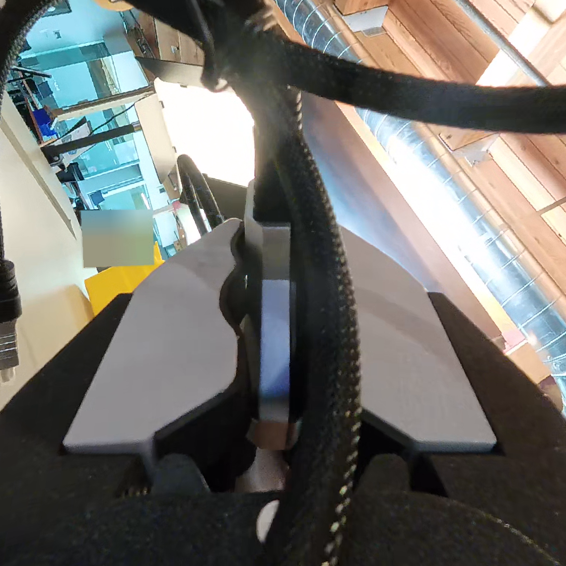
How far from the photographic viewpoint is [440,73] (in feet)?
8.594

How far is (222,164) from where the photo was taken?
2.710ft

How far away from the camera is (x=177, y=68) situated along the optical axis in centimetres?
65.4

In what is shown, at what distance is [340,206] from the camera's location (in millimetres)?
2601

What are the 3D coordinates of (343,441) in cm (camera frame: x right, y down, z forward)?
(0.8, 2.1, 5.7)

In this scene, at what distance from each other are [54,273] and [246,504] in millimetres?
408

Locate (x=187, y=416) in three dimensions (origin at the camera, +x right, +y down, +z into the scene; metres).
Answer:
(-0.016, 0.021, 0.069)

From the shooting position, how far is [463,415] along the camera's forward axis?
0.069 meters

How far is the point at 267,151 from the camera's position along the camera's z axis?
81mm

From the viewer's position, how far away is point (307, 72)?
6.3cm

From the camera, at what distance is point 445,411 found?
7.0 centimetres

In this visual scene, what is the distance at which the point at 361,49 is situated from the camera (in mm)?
2224

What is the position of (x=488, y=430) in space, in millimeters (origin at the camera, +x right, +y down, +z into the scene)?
(33, 23, 67)

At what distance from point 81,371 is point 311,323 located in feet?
0.143
